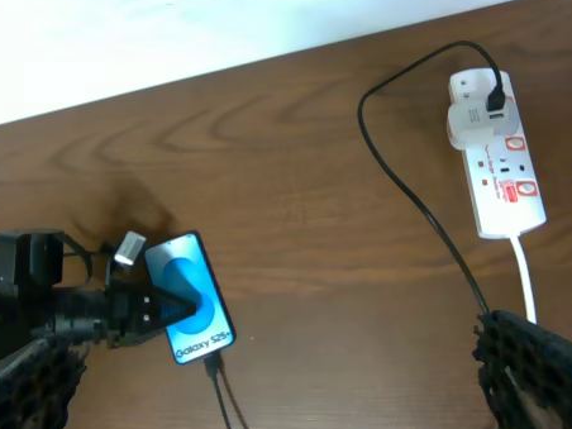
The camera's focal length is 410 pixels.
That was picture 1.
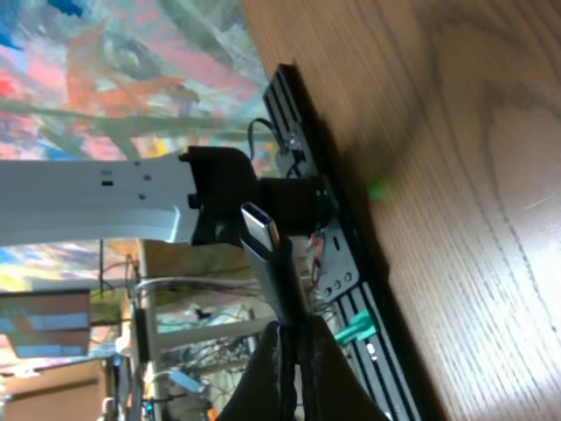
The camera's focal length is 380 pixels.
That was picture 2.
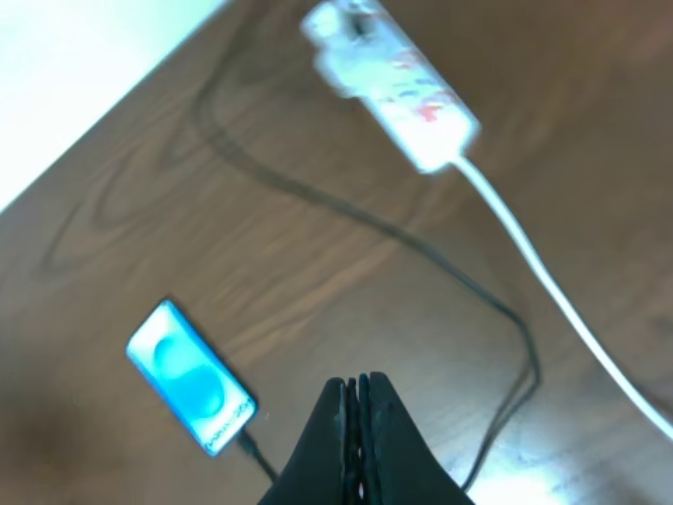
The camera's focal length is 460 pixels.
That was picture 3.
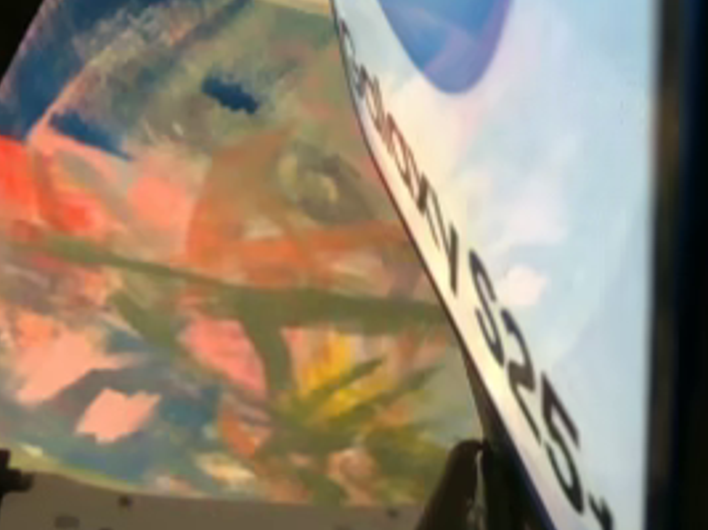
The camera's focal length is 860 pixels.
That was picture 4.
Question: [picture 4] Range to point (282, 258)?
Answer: ~1.109 metres.

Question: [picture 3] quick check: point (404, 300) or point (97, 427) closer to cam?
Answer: Point (404, 300).

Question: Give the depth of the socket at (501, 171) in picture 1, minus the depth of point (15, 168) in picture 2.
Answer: 0.193 metres.

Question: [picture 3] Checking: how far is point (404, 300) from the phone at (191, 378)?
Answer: ~0.238 metres.

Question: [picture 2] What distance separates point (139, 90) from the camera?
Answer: ~0.938 metres.

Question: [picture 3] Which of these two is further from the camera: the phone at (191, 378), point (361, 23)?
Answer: The phone at (191, 378).

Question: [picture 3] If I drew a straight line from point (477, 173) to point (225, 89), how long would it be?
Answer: ~0.295 metres.

